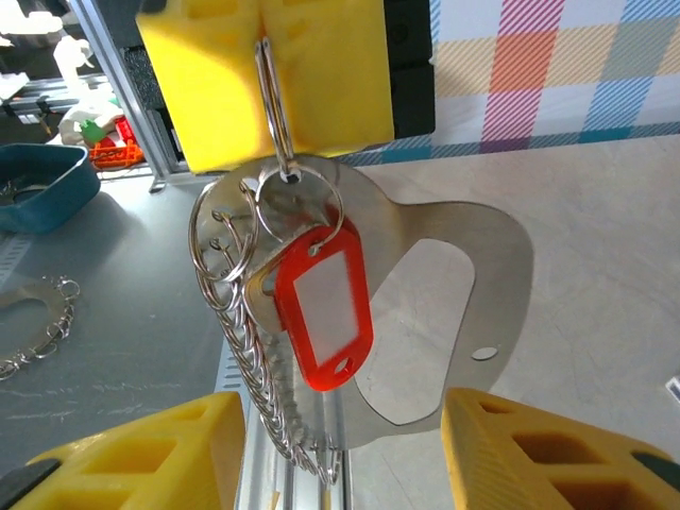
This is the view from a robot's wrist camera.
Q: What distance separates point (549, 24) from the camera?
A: 60.1 cm
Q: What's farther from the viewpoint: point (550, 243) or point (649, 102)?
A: point (649, 102)
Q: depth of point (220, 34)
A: 7.5 cm
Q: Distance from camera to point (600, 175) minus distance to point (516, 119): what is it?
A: -9.4 cm
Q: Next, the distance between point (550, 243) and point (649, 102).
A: 38.7 cm
